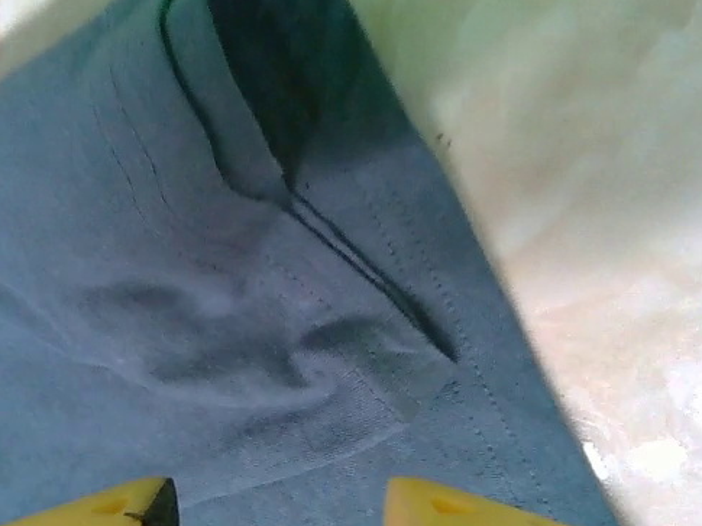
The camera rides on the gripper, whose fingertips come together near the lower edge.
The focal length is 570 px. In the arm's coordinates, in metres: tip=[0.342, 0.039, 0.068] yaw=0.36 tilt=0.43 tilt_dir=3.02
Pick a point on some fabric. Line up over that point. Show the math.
Fabric: at (271, 338)
Spot straight below the gripper: (361, 379)
Gap right in the image: about -0.024 m
Gap up in the image: about 0.008 m
Image right, in the arm's axes = (cos(yaw), sin(yaw)) = (cos(0.36), sin(0.36)) = (0.936, 0.352)
Image up, in the arm's axes = (-sin(yaw), cos(yaw)) = (-0.352, 0.936)
Move = gap right * image right + gap up * image up = -0.024 * (0.936, 0.352) + 0.008 * (-0.352, 0.936) = (-0.025, -0.001) m
New position = tip + move = (0.342, 0.039) + (-0.025, -0.001) = (0.317, 0.038) m
Distance to move = sqrt((-0.025)^2 + (-0.001)^2) = 0.025 m
Lined up before moving (within 0.02 m)? 0.025 >= 0.02, so no
